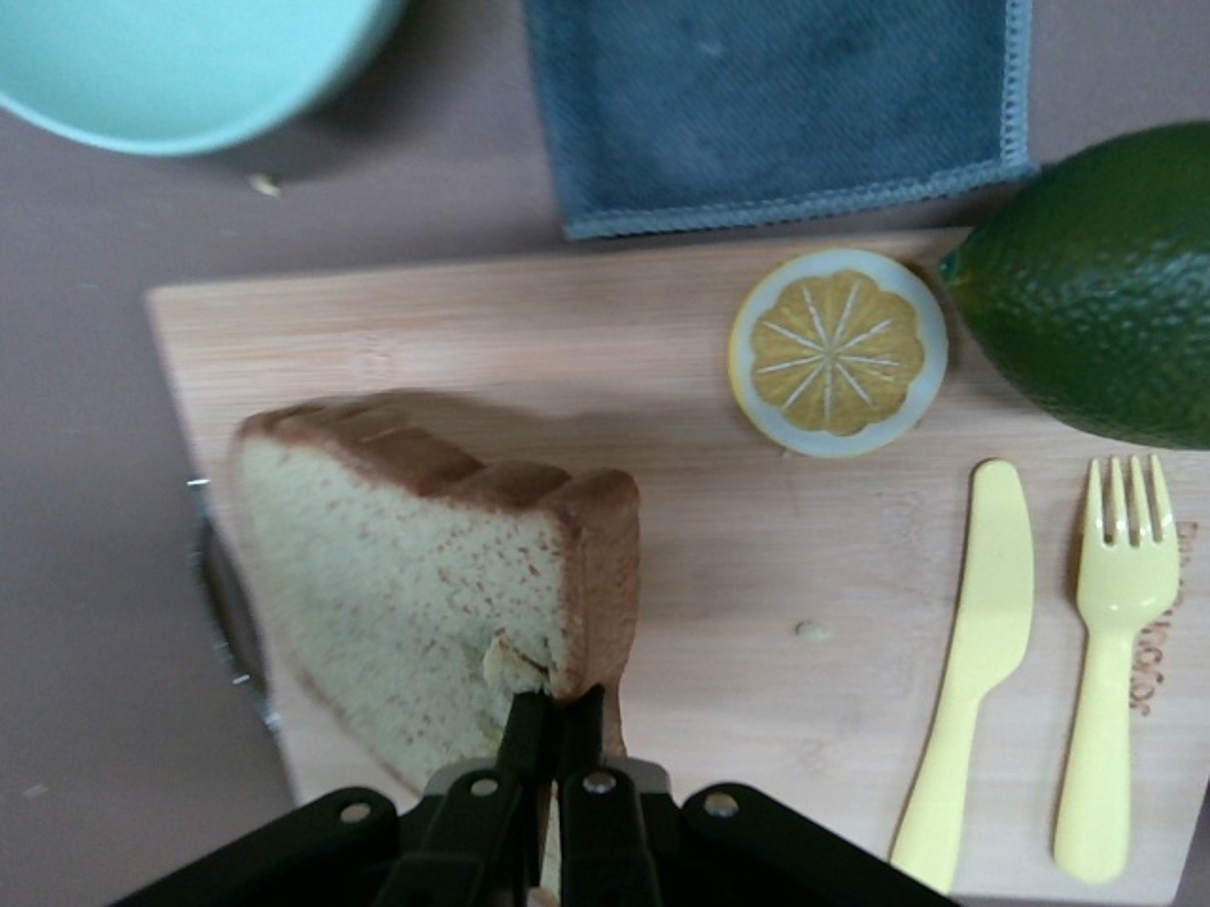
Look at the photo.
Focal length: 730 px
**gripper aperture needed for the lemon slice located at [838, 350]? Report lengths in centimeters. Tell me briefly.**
The lemon slice located at [838, 350] is roughly 5.8 cm across.

